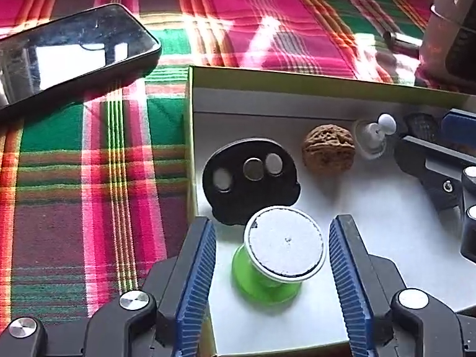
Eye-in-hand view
Is the walnut small enough across to fit between gripper fingers set to 0.06 m? (yes/no) yes
Pretend the robot grabs the walnut and brings it to the black phone. Does the gripper carry it left or right in the frame? left
Relative to the photo, should the black phone be pushed down or up so it arrives at the walnut? down
